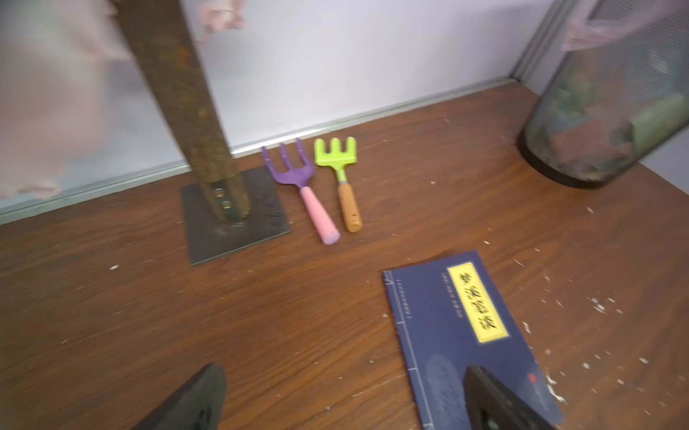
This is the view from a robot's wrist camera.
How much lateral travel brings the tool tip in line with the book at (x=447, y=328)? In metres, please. Right by 0.126 metres.
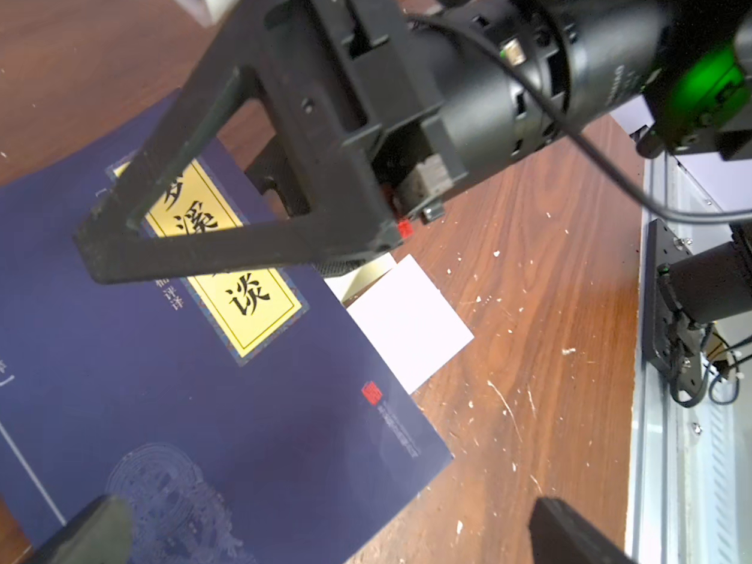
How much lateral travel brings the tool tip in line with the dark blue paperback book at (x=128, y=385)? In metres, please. Left by 0.079 metres.
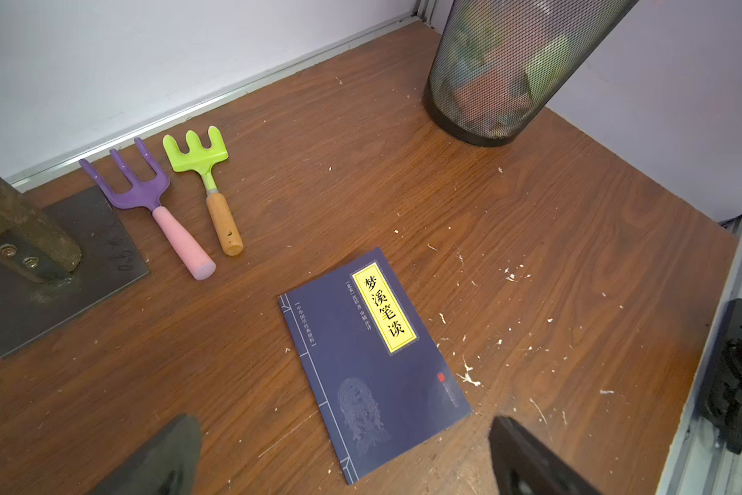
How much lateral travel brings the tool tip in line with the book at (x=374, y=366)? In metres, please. Right by 0.031 metres.
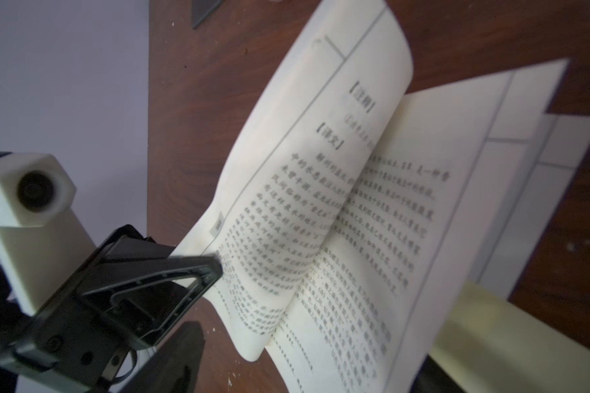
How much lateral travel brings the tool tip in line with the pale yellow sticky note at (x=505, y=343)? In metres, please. Right by 0.088 metres.
